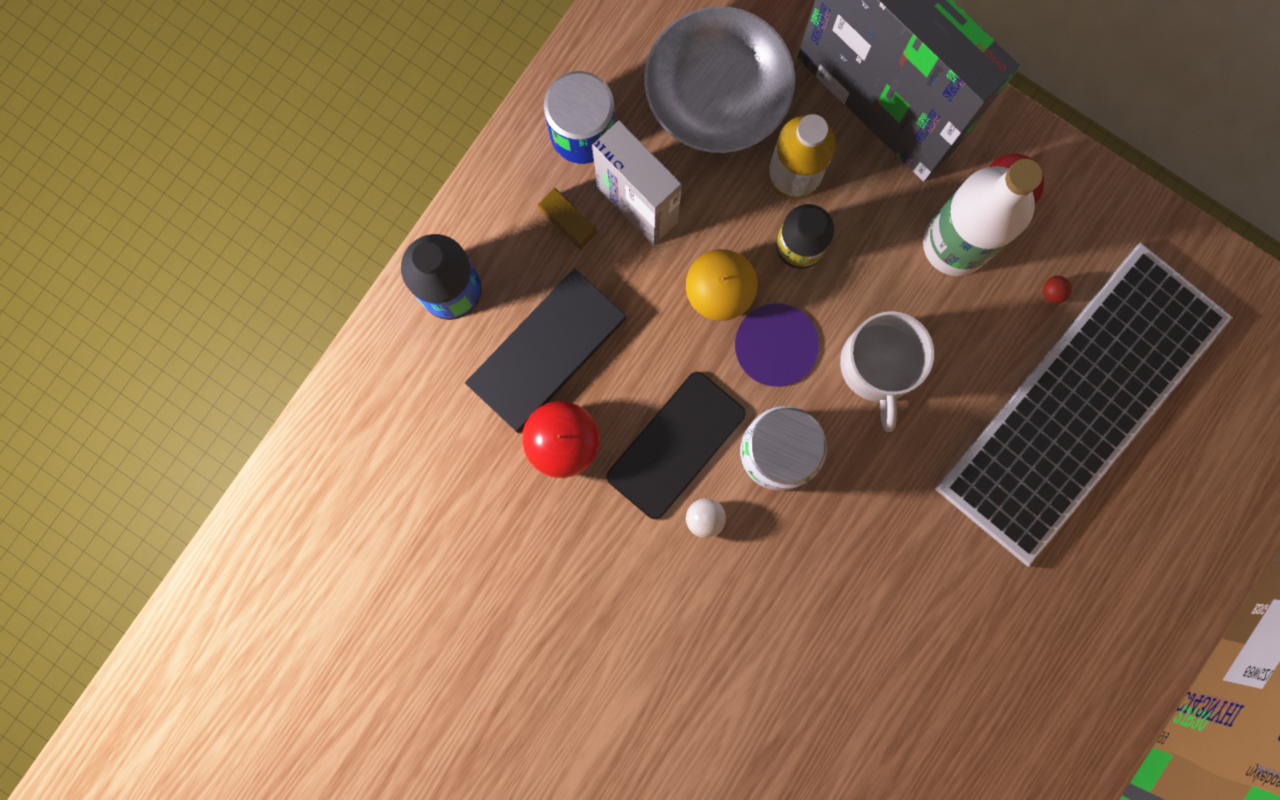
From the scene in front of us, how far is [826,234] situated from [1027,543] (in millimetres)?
400

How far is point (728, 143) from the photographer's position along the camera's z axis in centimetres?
165.6

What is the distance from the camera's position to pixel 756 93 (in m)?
1.681

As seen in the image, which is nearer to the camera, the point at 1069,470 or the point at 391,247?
the point at 1069,470

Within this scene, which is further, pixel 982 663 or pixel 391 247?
pixel 391 247

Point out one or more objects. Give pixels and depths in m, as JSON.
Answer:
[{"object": "keyboard", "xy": [1083, 404], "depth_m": 1.635}, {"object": "bottle", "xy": [804, 236], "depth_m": 1.562}]

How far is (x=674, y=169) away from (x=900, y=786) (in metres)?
0.720

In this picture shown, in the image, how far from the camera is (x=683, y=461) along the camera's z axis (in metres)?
1.635

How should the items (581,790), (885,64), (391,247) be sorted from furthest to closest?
(391,247), (581,790), (885,64)

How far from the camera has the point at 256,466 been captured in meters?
1.644

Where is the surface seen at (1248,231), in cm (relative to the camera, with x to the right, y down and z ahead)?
(93.7, -25.9, 230.0)

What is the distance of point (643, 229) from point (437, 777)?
635 mm

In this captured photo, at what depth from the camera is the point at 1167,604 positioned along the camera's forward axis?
1.627 metres

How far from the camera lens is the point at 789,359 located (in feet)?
5.416

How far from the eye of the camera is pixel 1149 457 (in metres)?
1.643

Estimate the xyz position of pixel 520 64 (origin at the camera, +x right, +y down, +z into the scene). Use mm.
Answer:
(-186, -523, 2328)

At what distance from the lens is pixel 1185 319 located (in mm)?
1642

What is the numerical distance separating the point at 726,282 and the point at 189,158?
1.099m
